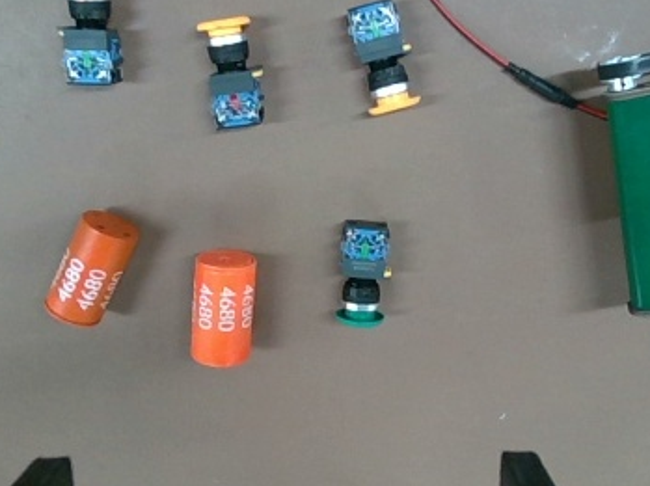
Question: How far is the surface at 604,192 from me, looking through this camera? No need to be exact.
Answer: 548 mm.

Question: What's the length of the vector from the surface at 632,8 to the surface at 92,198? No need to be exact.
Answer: 433 mm.

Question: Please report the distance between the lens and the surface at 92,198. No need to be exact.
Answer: 571 mm.

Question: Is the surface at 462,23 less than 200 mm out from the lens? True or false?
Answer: False.

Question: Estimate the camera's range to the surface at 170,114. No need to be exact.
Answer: 549 mm.

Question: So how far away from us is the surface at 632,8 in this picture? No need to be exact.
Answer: 509 mm.

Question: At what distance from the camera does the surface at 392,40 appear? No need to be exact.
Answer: 497 mm.

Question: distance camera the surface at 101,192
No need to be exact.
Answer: 569 mm.

